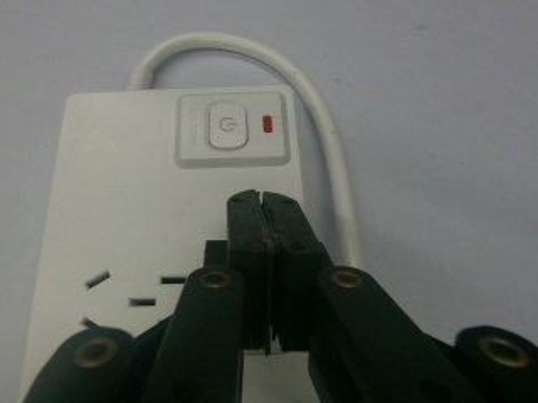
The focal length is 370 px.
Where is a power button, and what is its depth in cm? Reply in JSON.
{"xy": [227, 113], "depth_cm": 12.9}
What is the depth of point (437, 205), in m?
0.144
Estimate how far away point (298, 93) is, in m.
0.159
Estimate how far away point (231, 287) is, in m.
0.069
